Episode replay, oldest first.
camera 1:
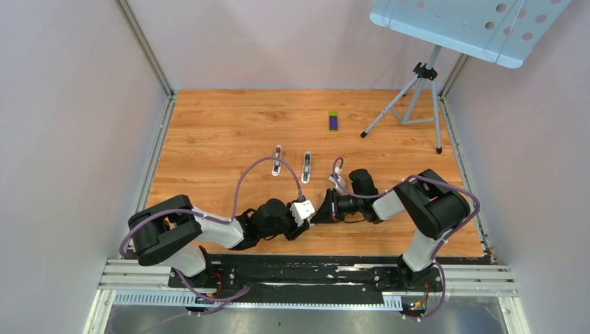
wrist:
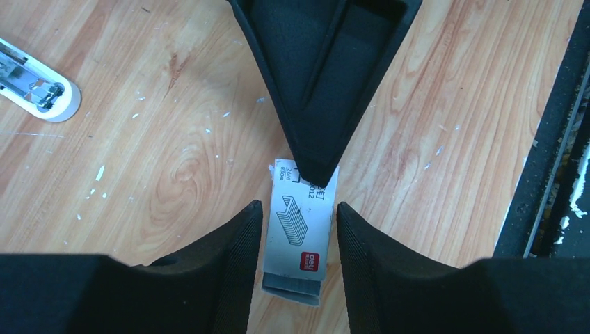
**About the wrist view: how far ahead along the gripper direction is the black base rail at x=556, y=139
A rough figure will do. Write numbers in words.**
Four centimetres

